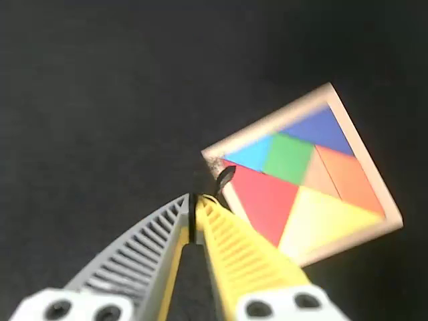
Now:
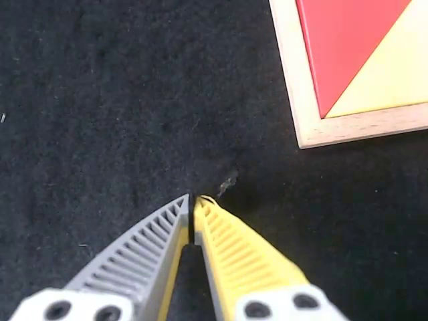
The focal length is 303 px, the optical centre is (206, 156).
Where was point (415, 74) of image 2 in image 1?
[315, 233]
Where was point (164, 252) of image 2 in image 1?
on the gripper
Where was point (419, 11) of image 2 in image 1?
[310, 197]
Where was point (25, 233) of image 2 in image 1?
out of view
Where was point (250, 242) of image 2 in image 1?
on the gripper
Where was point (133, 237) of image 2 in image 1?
on the gripper
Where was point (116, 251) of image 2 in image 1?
on the gripper
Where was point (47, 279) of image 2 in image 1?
out of view
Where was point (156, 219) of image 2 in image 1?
on the gripper
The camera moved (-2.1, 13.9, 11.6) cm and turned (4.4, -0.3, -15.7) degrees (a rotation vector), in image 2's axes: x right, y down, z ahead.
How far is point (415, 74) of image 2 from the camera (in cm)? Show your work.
In image 1: (315, 233)
Lens distortion: small
Without the rotation = (315, 233) rotated by (-4.4, 0.3, 15.7) degrees = (291, 286)
Disparity in y = 286 - 74 = 212 px
Pixels from centre = 286 - 156 = 130 px
Depth = (focal length * move down - pixels from centre * move ahead) / disparity = (303 * 13.9 - 130 * 11.6) / 212 = (4211.7 - 1508) / 212 = 2703.7 / 212 = 12.8 cm
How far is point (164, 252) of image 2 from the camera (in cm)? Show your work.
In image 1: it moves with the camera, so can't triangulate
Depth by eye ≈ 9.2 cm
